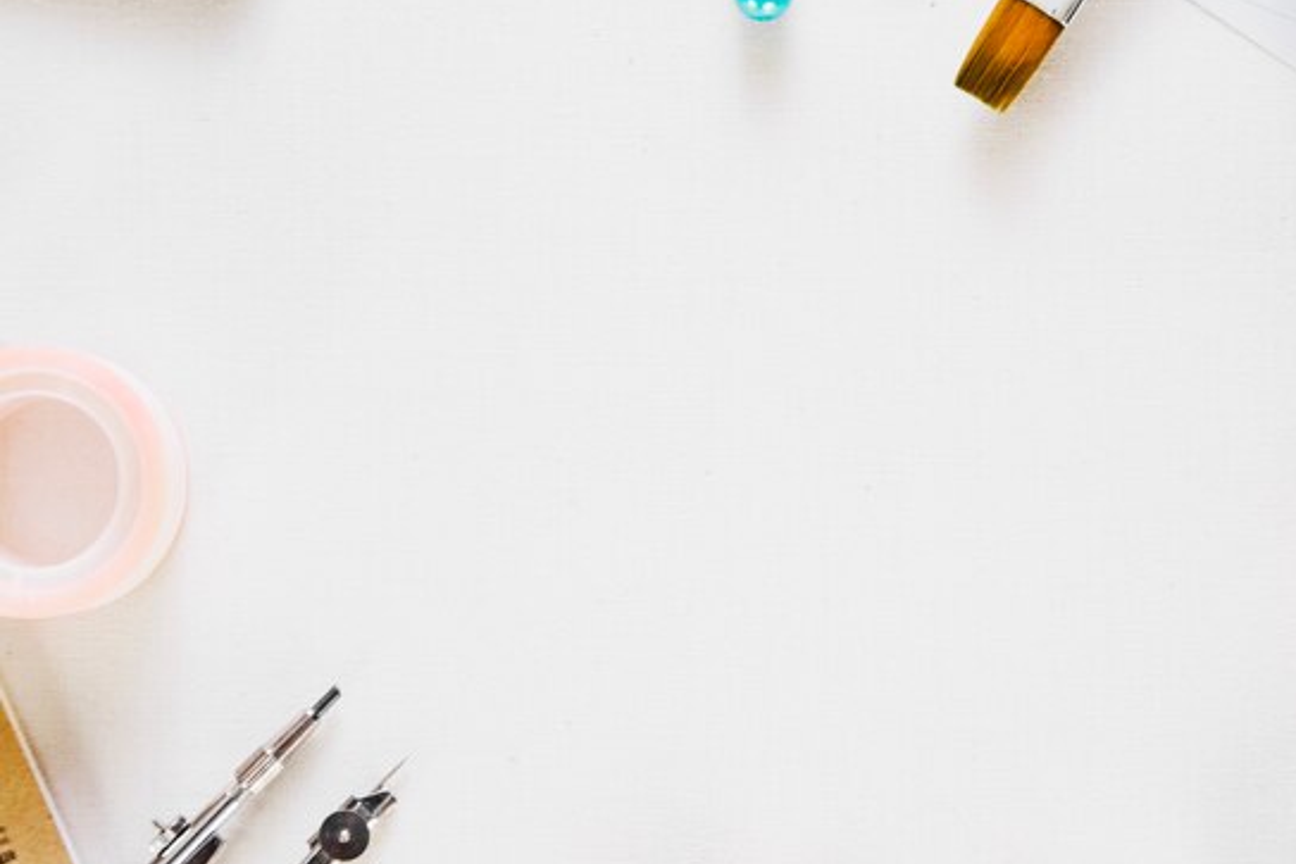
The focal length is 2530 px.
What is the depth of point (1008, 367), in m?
0.420
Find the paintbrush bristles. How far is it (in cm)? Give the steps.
Location: (1008, 51)
Edge pixels: (977, 98), (1035, 8)
Size in the image = sqrt((1035 - 977)**2 + (98 - 8)**2) = 107 px
Actual size ~ 1.7 cm
Distance from the camera = focal length * actual size / size in the image = 2530 * 1.7 / 107 = 40.2 cm
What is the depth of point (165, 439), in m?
0.413
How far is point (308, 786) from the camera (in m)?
0.422
